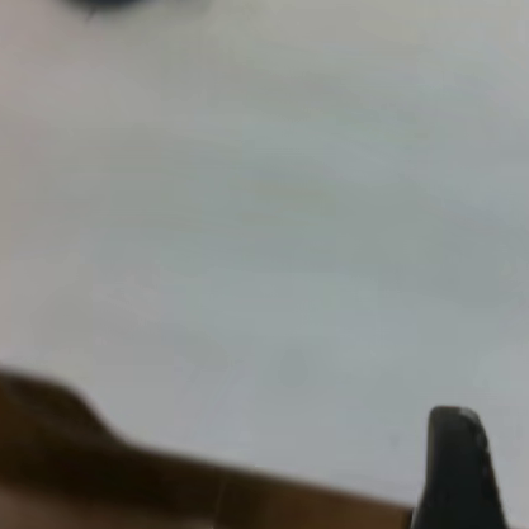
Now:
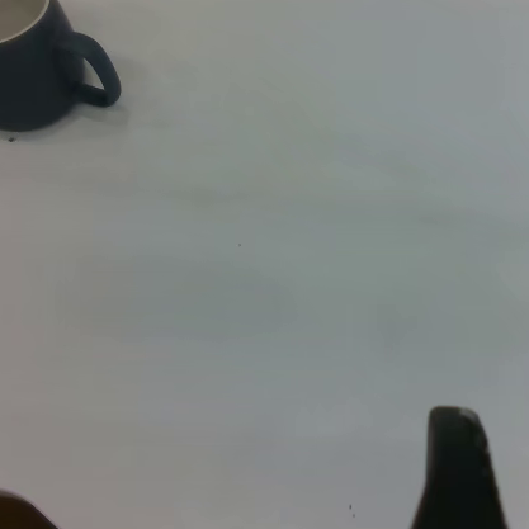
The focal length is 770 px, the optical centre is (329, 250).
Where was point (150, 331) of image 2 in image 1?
[214, 228]
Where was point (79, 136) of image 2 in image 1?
[158, 18]
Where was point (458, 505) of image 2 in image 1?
on the gripper
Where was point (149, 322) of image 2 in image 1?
[213, 219]
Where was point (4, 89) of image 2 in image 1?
out of view
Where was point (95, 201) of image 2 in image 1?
[169, 88]
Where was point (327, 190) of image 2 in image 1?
[408, 101]
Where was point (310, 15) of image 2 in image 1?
out of view
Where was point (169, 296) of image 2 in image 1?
[235, 195]
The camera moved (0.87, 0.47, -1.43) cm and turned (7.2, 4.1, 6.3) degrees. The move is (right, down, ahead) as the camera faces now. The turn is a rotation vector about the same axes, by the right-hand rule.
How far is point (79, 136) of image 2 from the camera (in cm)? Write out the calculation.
Match in image 1: (158, 18)
Lens distortion: small
Corrected for the turn = (158, 18) rotated by (-7.2, -4.1, -6.3) degrees = (86, 139)
Parallax in x = 86 - 79 = 7 px, too small to triangulate
Estimated depth ≈ 55.7 cm
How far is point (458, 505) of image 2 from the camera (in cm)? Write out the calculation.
Match in image 1: it moves with the camera, so can't triangulate
Estimated depth ≈ 9.5 cm
